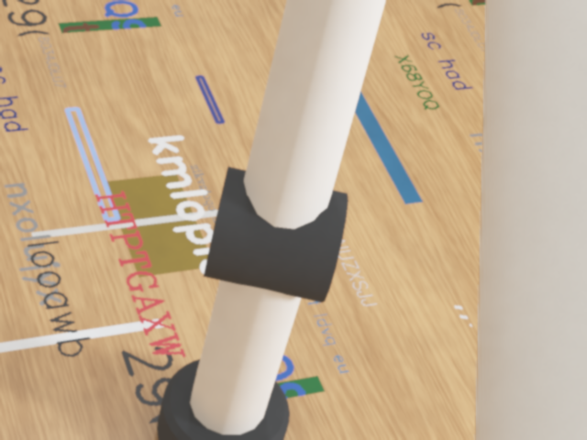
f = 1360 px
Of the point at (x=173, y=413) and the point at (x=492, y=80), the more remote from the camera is the point at (x=173, y=413).
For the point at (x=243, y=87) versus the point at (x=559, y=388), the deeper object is the point at (x=243, y=87).
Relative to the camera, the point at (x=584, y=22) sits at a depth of 25.5 cm.
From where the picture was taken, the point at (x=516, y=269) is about 23.9 cm away.
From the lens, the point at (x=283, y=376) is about 90.4 cm away.
